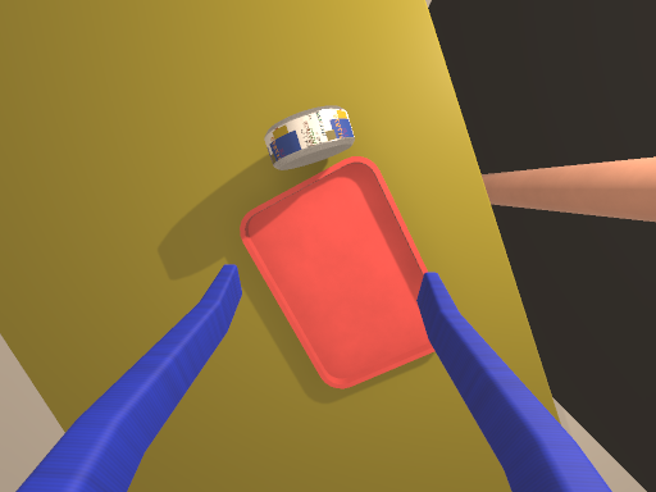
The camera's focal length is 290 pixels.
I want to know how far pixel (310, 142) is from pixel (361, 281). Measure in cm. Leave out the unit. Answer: 17.9
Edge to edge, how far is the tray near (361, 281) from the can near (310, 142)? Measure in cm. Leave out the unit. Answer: 0.8
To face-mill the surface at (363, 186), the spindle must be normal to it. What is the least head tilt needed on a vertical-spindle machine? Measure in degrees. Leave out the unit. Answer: 0
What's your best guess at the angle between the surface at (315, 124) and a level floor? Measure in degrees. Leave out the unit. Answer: 15
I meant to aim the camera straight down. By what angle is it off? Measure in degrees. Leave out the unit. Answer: 12
